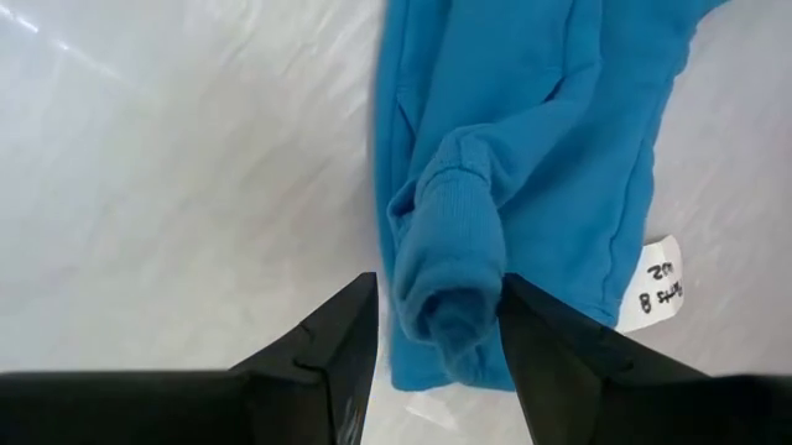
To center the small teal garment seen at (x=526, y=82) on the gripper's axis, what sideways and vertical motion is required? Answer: 4.1 cm to the right and 5.3 cm up
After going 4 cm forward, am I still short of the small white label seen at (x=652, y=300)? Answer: yes
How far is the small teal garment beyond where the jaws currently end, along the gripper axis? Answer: 7.4 cm
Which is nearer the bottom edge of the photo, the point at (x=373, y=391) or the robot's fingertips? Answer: the point at (x=373, y=391)
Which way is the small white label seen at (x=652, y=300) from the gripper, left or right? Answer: right
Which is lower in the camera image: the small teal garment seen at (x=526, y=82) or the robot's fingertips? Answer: the robot's fingertips
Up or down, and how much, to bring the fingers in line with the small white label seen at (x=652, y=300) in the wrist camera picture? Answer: 4.4 cm down
